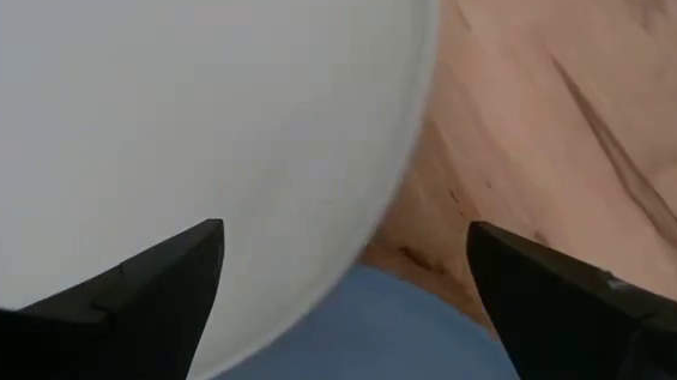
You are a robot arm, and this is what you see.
Question: Teleop question: on the wrist feed, do I drive up or down to aim at the matte pale plate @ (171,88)?
Answer: up

Question: How deep is the matte pale plate relative to the fingertips, in the gripper's pointing direction? Use mm. Just the number.
Answer: 55

Question: In image terms, is the matte pale plate left of the end effector?
Answer: Yes

